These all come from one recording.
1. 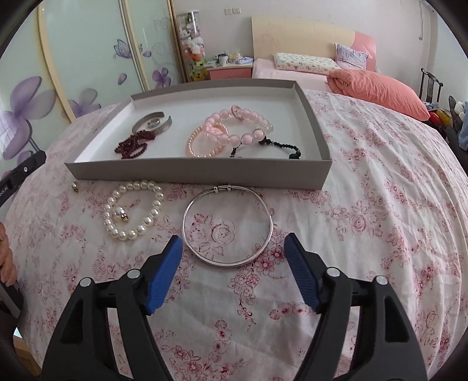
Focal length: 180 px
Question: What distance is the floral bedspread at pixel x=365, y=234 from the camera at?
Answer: About 4.6 inches.

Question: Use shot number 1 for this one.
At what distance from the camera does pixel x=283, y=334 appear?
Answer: About 3.2 inches from the camera.

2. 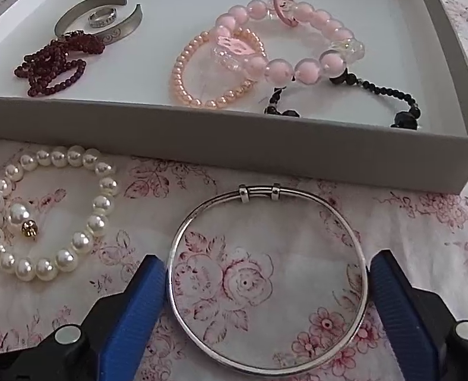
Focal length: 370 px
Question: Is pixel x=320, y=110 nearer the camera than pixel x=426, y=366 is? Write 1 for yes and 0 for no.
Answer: 0

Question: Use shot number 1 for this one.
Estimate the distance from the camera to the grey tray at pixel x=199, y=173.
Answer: Roughly 5.9 inches from the viewpoint.

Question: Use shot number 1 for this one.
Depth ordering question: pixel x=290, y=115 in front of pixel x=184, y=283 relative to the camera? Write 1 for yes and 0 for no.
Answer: 0

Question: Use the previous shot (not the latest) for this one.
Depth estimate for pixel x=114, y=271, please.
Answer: Pixel x=114, y=271 sits about 4.5 inches away.

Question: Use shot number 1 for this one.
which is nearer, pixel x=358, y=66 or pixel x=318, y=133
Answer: It looks like pixel x=318, y=133 is nearer.

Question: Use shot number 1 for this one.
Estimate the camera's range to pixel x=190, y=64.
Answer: Its depth is about 66.1 inches.

